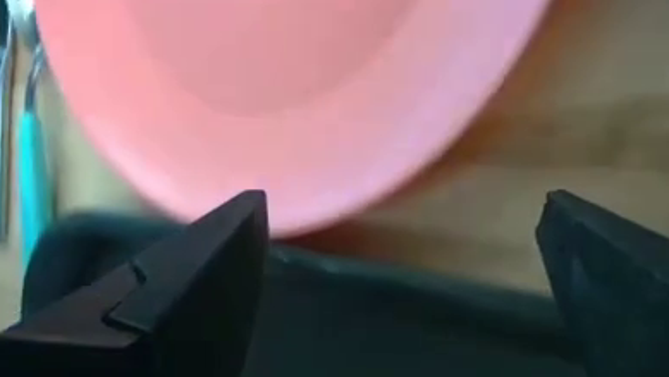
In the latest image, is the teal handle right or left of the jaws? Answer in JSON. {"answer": "left"}
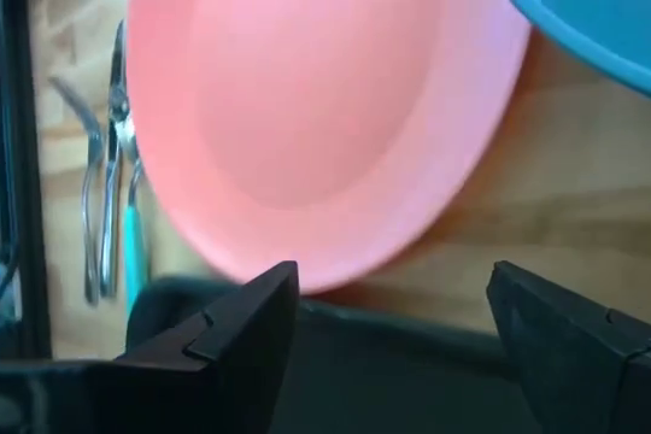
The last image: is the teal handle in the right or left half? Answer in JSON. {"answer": "left"}
